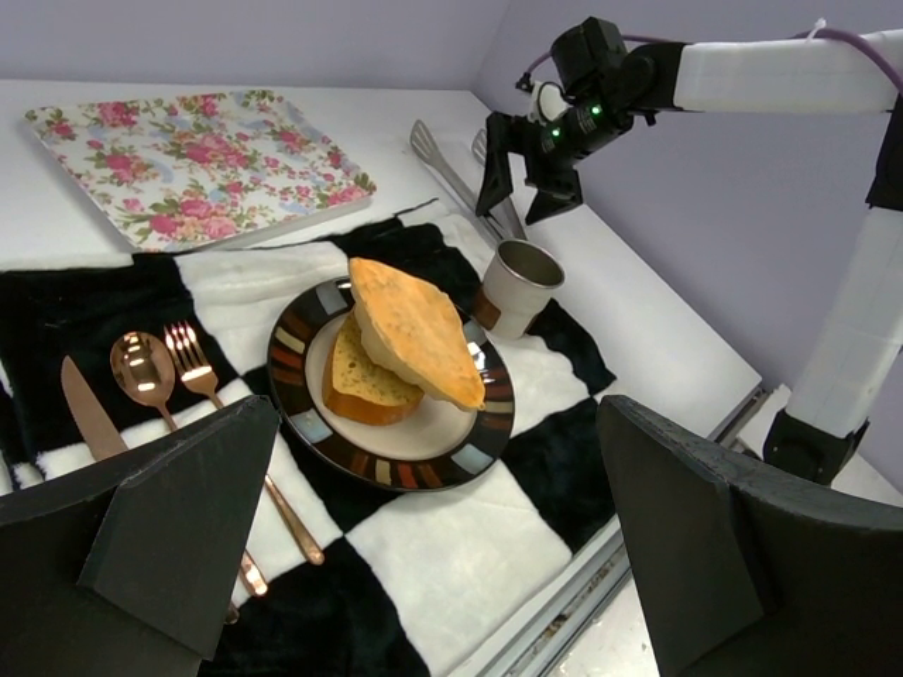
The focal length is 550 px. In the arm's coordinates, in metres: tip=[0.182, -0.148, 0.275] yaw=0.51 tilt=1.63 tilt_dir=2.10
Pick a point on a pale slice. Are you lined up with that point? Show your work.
Pale slice: at (364, 388)
Where the gripper would land if lowered straight down: (271, 647)
Offset right in the image: about 0.030 m
Offset up in the image: about 0.186 m
Image right, in the arm's axes = (cos(yaw), sin(yaw)) = (cos(0.51), sin(0.51)) = (0.873, 0.488)
Image up, in the arm's axes = (-sin(yaw), cos(yaw)) = (-0.488, 0.873)
Move = offset right * image right + offset up * image up = 0.030 * (0.873, 0.488) + 0.186 * (-0.488, 0.873) = (-0.065, 0.177) m
New position = tip + move = (0.182, -0.148) + (-0.065, 0.177) = (0.117, 0.029) m
Length of the move = sqrt((-0.065)^2 + 0.177^2) = 0.189 m
Lined up (within 0.02 m)? 0.189 >= 0.02, so no
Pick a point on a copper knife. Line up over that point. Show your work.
Copper knife: at (92, 416)
Where the gripper would land if lowered straight down: (271, 647)
Offset right in the image: about -0.144 m
Offset up in the image: about 0.122 m
Image right, in the arm's axes = (cos(yaw), sin(yaw)) = (cos(0.51), sin(0.51)) = (0.873, 0.488)
Image up, in the arm's axes = (-sin(yaw), cos(yaw)) = (-0.488, 0.873)
Move = offset right * image right + offset up * image up = -0.144 * (0.873, 0.488) + 0.122 * (-0.488, 0.873) = (-0.185, 0.036) m
New position = tip + move = (0.182, -0.148) + (-0.185, 0.036) = (-0.003, -0.112) m
Length of the move = sqrt((-0.185)^2 + 0.036^2) = 0.188 m
Lined up to begin with (within 0.02 m)? 0.188 >= 0.02, so no
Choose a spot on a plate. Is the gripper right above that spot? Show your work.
Plate: at (466, 452)
Where the gripper would land if lowered straight down: (271, 647)
Offset right in the image: about 0.126 m
Offset up in the image: about 0.159 m
Image right, in the arm's axes = (cos(yaw), sin(yaw)) = (cos(0.51), sin(0.51)) = (0.873, 0.488)
Image up, in the arm's axes = (-sin(yaw), cos(yaw)) = (-0.488, 0.873)
Move = offset right * image right + offset up * image up = 0.126 * (0.873, 0.488) + 0.159 * (-0.488, 0.873) = (0.032, 0.200) m
New position = tip + move = (0.182, -0.148) + (0.032, 0.200) = (0.214, 0.052) m
Length of the move = sqrt(0.032^2 + 0.200^2) = 0.203 m
Lined up (within 0.02 m)? 0.203 >= 0.02, so no
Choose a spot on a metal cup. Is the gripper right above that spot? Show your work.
Metal cup: at (519, 282)
Where the gripper would land if lowered straight down: (271, 647)
Offset right in the image: about 0.156 m
Offset up in the image: about 0.317 m
Image right, in the arm's axes = (cos(yaw), sin(yaw)) = (cos(0.51), sin(0.51)) = (0.873, 0.488)
Image up, in the arm's axes = (-sin(yaw), cos(yaw)) = (-0.488, 0.873)
Move = offset right * image right + offset up * image up = 0.156 * (0.873, 0.488) + 0.317 * (-0.488, 0.873) = (-0.019, 0.353) m
New position = tip + move = (0.182, -0.148) + (-0.019, 0.353) = (0.163, 0.205) m
Length of the move = sqrt((-0.019)^2 + 0.353^2) = 0.354 m
Lined up (within 0.02 m)? 0.354 >= 0.02, so no
